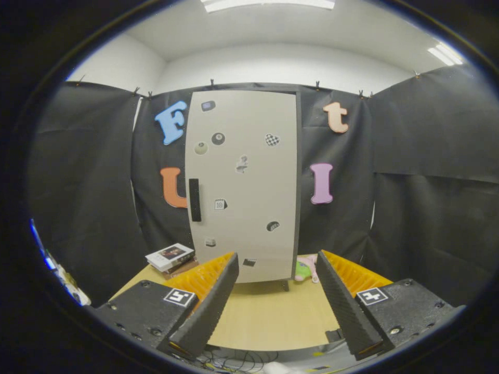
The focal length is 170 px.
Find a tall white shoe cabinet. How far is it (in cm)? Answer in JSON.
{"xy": [243, 182], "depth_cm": 55.8}
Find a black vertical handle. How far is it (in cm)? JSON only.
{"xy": [194, 200], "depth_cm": 54.1}
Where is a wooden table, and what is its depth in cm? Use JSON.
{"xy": [267, 317], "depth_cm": 48.8}
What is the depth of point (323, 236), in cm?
126.8
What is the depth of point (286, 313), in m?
0.509
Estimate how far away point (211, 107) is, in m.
0.500
